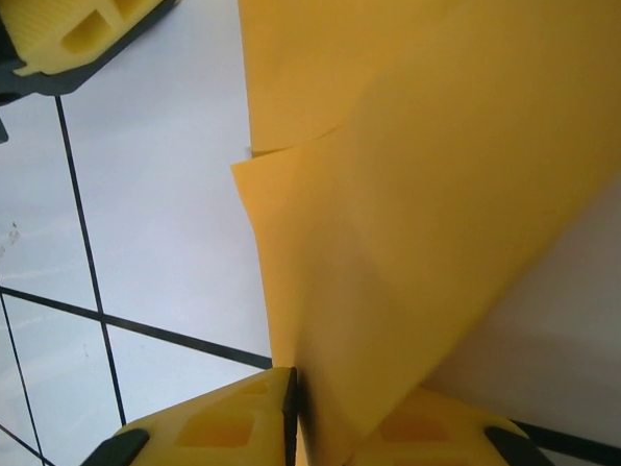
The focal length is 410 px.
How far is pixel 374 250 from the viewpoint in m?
0.074

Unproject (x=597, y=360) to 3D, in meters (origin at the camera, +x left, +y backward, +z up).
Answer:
(-0.045, -0.064, -0.020)

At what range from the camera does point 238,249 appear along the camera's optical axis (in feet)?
0.340

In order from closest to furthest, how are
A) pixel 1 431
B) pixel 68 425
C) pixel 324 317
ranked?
pixel 324 317
pixel 68 425
pixel 1 431

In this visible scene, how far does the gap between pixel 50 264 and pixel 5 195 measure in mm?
42

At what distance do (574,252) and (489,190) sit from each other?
0.64 inches

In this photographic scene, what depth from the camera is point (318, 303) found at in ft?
0.276

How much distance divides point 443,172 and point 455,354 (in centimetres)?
3.5

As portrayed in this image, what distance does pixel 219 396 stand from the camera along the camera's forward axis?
74 mm

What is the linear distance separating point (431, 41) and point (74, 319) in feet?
0.548

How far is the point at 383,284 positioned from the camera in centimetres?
7.4

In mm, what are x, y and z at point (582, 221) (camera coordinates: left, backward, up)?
(-41, -62, 2)

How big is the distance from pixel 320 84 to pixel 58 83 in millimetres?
58

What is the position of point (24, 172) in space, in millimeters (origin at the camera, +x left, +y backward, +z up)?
(115, -163, 24)

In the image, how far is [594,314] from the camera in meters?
0.063

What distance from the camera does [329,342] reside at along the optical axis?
3.20 inches

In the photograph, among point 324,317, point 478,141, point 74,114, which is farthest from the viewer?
point 74,114

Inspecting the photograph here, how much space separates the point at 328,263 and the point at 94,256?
4.07 inches

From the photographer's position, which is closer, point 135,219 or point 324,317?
point 324,317

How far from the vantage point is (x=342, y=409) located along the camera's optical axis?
0.074 m

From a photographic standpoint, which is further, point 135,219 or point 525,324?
point 135,219

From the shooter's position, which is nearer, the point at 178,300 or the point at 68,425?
the point at 178,300

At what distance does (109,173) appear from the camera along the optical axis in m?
0.129
